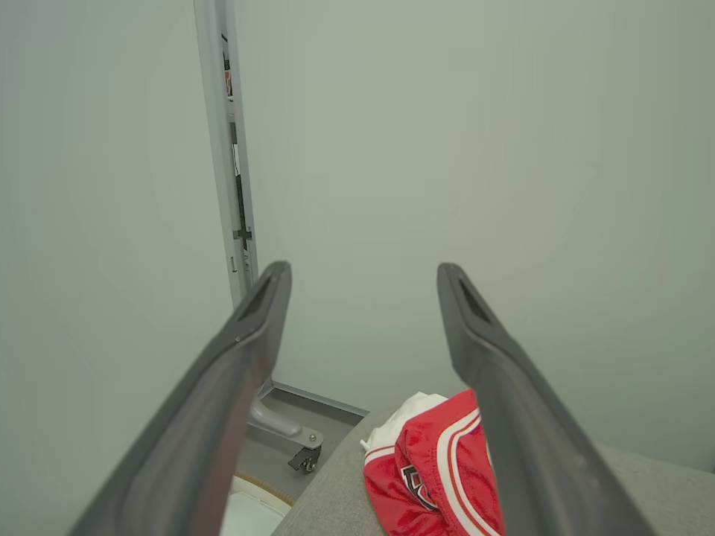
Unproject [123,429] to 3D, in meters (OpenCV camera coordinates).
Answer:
(-0.397, 0.275, 0.606)

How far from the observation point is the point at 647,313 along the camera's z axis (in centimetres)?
57.3

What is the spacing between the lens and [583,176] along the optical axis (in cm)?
55.3

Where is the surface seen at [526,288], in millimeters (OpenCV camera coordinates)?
(299, 36, 643)

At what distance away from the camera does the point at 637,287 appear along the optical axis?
1.863ft

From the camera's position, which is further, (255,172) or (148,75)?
(255,172)

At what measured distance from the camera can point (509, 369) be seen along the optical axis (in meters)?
0.073

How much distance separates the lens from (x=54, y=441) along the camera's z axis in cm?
50.3

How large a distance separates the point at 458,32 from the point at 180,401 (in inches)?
26.12

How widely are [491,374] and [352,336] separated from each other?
0.786m

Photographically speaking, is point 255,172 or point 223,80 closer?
point 223,80

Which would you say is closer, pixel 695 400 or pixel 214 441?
pixel 214 441

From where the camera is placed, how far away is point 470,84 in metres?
0.577

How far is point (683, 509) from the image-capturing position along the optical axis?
33.0cm

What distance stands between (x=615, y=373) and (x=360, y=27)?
74.8cm

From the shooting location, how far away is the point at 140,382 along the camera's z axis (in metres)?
0.625

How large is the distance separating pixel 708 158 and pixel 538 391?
0.634 meters

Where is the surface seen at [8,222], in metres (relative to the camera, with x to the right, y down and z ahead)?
(-0.417, -0.054, 0.411)

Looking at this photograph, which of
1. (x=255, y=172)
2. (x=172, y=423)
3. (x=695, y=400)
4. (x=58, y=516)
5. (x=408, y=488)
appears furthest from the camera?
(x=255, y=172)

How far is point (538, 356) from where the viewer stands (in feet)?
2.196

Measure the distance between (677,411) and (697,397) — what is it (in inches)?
1.53

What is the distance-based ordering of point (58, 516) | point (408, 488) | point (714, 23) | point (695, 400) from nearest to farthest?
point (408, 488) → point (714, 23) → point (58, 516) → point (695, 400)

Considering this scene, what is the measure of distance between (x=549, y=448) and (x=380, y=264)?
69.7 cm
